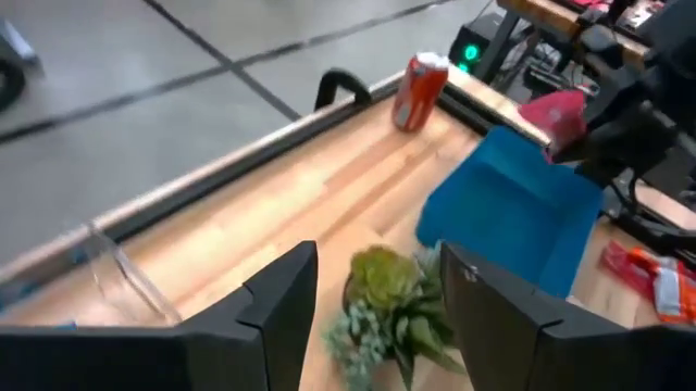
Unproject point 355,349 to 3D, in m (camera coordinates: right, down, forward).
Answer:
(0.004, 0.137, 0.319)

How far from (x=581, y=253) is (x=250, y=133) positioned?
1611 millimetres

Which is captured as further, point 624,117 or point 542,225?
point 542,225

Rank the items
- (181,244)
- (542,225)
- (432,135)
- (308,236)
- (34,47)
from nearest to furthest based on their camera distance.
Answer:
(181,244)
(308,236)
(542,225)
(432,135)
(34,47)

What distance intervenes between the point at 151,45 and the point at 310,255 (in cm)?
246.9

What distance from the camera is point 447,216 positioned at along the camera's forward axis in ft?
1.656

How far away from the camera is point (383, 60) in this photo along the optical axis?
8.433 feet

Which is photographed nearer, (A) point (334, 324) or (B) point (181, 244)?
(A) point (334, 324)

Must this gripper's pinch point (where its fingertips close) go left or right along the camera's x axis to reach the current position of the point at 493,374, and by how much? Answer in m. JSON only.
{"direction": "right", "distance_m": 0.021}

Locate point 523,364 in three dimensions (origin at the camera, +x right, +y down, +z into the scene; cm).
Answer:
(3.2, 3.0, 6.4)

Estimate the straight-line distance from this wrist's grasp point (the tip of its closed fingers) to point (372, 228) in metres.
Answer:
0.354

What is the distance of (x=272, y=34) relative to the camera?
8.060 ft

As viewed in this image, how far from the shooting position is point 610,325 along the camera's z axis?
6.0 centimetres

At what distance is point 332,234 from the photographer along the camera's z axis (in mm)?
442

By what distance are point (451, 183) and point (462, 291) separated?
439 millimetres

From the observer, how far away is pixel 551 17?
1.347 m

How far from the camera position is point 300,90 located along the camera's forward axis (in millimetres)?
2103

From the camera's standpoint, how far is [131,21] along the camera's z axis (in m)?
2.177

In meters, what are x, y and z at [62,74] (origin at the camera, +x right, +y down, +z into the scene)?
(-1.436, -0.621, 1.739)

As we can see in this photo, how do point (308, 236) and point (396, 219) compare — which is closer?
point (308, 236)

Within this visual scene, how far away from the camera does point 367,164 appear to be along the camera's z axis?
53.6 centimetres

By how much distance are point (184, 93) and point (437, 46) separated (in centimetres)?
207.3

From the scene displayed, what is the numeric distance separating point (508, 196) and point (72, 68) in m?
2.169

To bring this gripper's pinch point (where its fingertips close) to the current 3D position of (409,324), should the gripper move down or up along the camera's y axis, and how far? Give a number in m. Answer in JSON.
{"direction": "down", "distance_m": 0.084}

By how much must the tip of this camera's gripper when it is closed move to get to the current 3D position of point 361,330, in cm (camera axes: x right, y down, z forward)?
(0.0, 9.8, 20.2)

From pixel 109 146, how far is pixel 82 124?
0.630ft

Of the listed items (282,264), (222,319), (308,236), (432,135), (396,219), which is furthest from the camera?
(432,135)
